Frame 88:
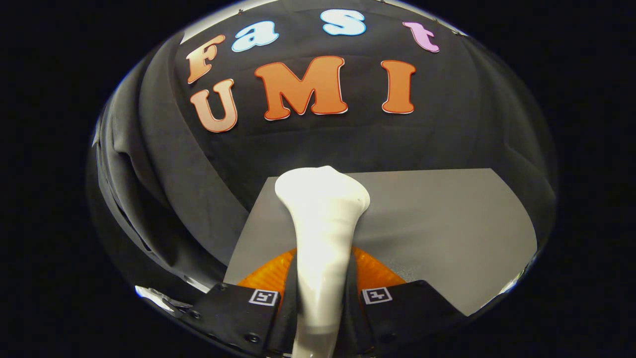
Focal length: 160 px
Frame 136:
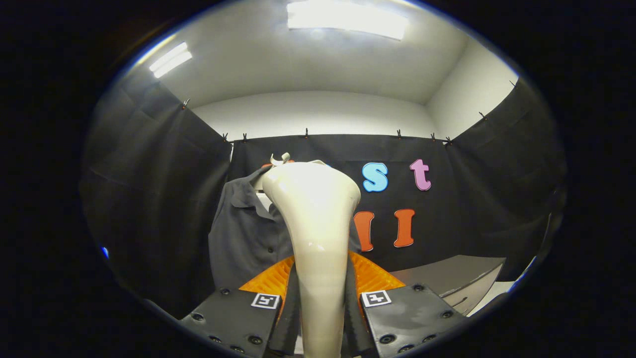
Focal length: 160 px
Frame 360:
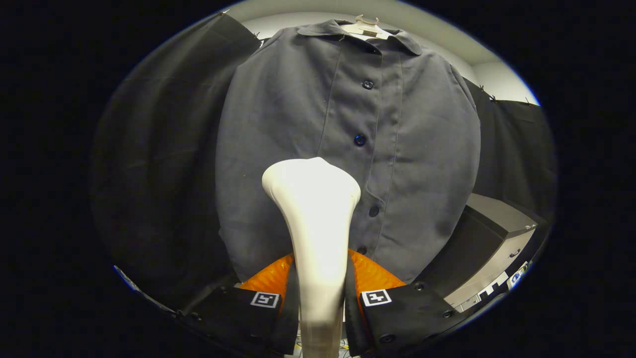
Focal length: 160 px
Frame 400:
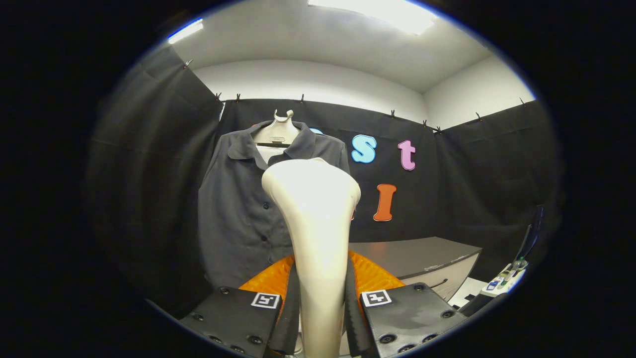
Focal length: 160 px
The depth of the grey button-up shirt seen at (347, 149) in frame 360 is 8.1 inches.
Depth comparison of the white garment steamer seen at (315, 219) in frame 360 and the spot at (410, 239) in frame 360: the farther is the spot at (410, 239) in frame 360.
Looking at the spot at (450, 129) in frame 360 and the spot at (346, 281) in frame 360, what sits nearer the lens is the spot at (346, 281) in frame 360.
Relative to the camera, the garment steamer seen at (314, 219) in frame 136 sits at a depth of 4.6 inches.
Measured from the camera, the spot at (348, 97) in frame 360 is 7.5 inches away.
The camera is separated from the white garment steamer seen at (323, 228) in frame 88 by 4.7 inches.
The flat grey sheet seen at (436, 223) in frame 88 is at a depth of 6.5 inches.
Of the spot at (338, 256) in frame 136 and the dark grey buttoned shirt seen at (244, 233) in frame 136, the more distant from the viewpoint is the dark grey buttoned shirt seen at (244, 233) in frame 136.
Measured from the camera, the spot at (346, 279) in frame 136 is 3.6 inches away.
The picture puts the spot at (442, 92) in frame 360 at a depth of 7.1 inches.
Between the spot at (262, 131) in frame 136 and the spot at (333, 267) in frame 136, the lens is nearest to the spot at (333, 267) in frame 136.
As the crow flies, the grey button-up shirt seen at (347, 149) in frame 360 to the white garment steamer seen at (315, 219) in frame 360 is 5.0 inches.
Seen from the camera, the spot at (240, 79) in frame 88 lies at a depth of 20.4 inches.
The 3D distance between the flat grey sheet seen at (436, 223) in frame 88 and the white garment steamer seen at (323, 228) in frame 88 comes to 6.1 inches.
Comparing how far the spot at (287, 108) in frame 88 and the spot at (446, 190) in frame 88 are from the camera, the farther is the spot at (287, 108) in frame 88.
